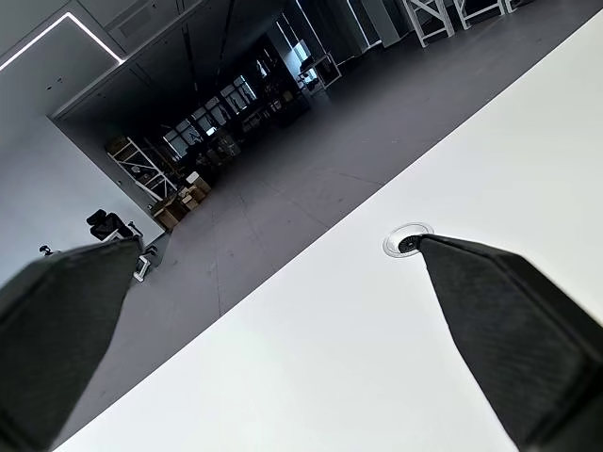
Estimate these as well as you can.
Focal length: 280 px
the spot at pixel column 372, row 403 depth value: 0.25 m
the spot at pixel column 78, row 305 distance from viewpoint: 0.07 m
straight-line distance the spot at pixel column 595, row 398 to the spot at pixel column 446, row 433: 0.20 m
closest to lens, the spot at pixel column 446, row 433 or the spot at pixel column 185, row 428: The spot at pixel column 446, row 433
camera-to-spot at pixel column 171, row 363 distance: 0.53 m
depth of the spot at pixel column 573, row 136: 0.36 m
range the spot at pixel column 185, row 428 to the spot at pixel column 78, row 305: 0.39 m
